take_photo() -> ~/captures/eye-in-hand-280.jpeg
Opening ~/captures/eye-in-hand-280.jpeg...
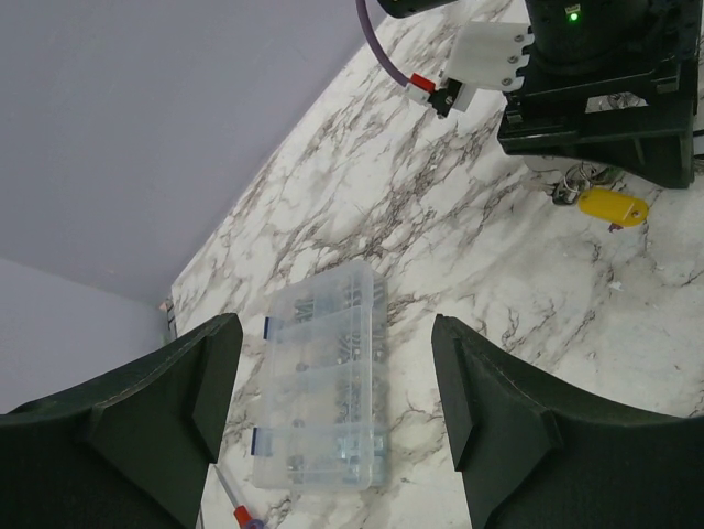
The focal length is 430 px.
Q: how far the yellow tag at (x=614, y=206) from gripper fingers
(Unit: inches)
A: 10.5 inches in a straight line.
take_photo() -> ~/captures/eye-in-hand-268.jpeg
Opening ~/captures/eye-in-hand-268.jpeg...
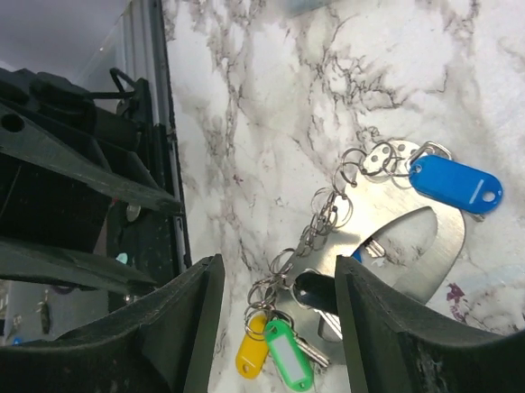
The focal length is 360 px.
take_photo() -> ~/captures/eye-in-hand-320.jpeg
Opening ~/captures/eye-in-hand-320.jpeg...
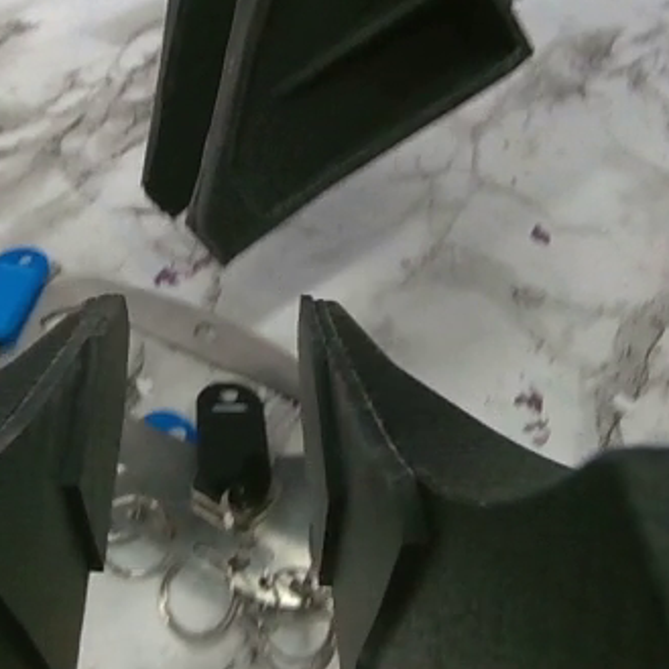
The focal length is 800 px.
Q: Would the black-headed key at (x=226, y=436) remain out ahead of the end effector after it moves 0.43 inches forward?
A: Yes.
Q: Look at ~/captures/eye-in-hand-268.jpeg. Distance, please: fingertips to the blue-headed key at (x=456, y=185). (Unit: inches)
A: About 4.3 inches straight-line.
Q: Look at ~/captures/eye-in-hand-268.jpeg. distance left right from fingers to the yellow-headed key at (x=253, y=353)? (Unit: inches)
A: 0.9 inches left, more or less.
